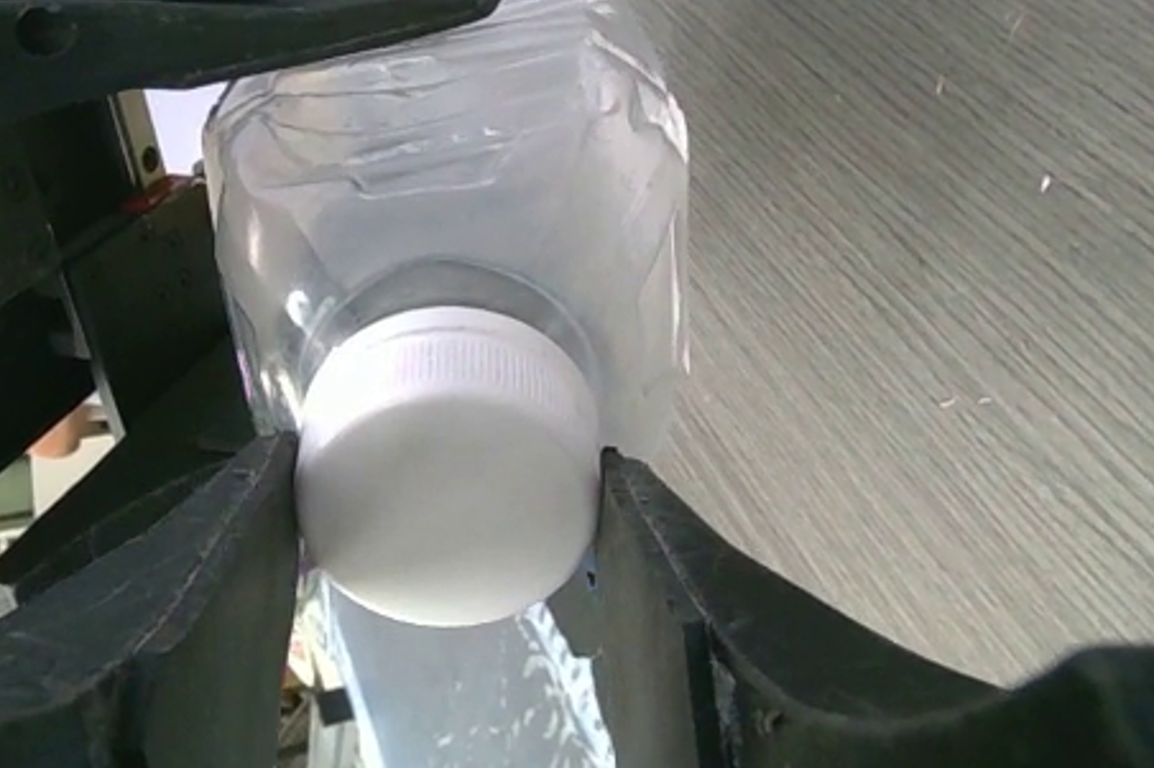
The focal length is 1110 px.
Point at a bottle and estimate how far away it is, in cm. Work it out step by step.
Position in the image: (453, 169)
Endpoints: (229, 300), (682, 236)
Apparent size = √((682 − 229)² + (300 − 236)²) = 457 px
True size ≈ 7.2 cm
Depth = focal length × true size / apparent size = 1110 × 7.2 / 457 = 17.5 cm
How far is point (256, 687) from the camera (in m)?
0.117
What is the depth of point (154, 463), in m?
0.229
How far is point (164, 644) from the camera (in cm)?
8.2
